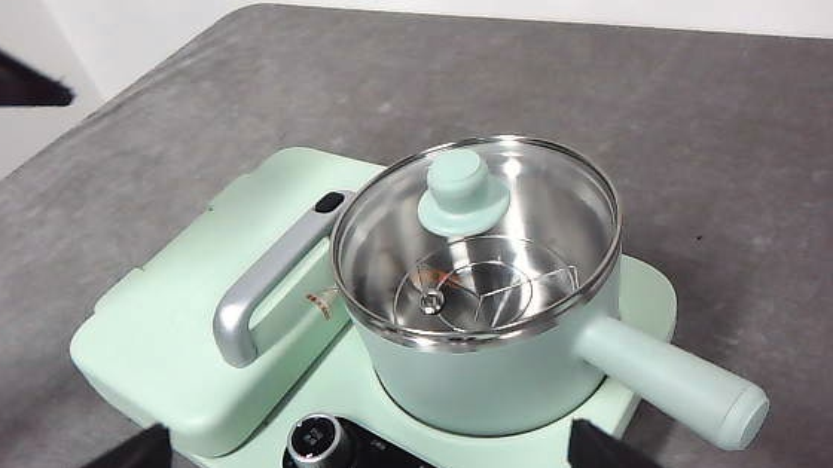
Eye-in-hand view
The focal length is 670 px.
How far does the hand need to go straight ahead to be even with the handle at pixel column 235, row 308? 0.269 m
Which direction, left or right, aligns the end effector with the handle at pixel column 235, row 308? left
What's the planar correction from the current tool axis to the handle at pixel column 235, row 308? 0.081 m to the left / 0.089 m down
